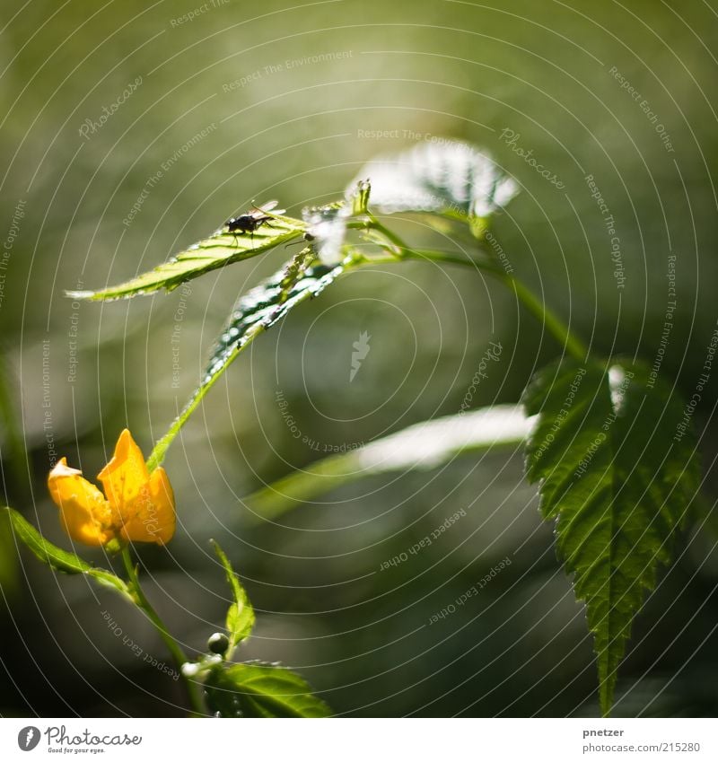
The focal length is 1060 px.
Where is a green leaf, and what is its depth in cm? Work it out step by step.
Pixel: (609, 487)
Edges: (604, 369), (609, 711)
Apparent size = sqrt((609 - 604)**2 + (711 - 369)**2) = 342 px
Physical size ~ 5.1 cm
Depth = focal length * physical size / apparent size = 1060 * 5.1 / 342 = 15.8 cm
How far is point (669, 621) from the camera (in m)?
0.220
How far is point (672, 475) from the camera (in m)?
0.156
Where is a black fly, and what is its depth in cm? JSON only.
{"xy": [252, 220], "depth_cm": 15.8}
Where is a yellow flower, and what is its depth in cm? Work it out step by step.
Pixel: (119, 501)
Edges: (50, 494), (173, 504)
Apparent size = sqrt((173 - 50)**2 + (504 - 494)**2) = 123 px
Physical size ~ 1.8 cm
Depth = focal length * physical size / apparent size = 1060 * 1.8 / 123 = 15.5 cm
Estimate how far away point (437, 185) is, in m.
0.179
